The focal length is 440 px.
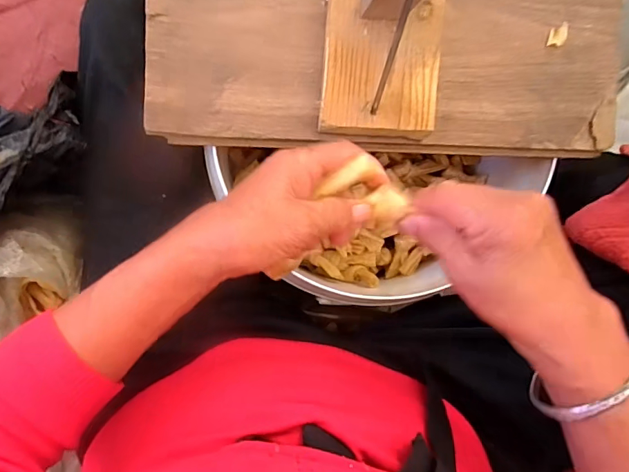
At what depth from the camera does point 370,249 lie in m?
0.46

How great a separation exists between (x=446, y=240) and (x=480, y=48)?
194 mm

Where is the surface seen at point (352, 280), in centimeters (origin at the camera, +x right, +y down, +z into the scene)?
(3.7, 4.8, 46.2)

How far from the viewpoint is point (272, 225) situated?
253 mm

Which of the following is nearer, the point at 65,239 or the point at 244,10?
the point at 244,10

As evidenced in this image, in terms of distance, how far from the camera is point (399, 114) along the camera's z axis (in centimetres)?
35.8

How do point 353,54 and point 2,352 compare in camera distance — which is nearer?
point 2,352

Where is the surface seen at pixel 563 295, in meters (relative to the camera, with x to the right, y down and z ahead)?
(0.135, 0.034, 0.259)

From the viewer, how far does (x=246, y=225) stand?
0.25 meters

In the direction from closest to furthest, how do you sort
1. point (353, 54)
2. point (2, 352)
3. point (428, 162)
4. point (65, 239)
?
point (2, 352) → point (353, 54) → point (65, 239) → point (428, 162)

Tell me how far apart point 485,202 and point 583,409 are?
13.1cm

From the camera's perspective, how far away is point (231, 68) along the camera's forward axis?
0.36m

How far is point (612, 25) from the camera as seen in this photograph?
0.40 m

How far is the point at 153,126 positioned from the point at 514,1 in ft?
1.02

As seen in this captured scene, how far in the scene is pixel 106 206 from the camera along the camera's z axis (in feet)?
1.26

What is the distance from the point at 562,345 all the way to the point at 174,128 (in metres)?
0.31

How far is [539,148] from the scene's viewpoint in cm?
39.0

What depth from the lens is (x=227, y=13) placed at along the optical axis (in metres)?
0.36

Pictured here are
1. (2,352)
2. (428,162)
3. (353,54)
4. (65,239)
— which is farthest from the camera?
(428,162)

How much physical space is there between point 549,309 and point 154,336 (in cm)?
23.5

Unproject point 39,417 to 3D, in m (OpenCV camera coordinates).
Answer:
(-0.161, 0.106, 0.235)

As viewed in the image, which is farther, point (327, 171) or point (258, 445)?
point (327, 171)

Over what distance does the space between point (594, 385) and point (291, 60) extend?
308 mm
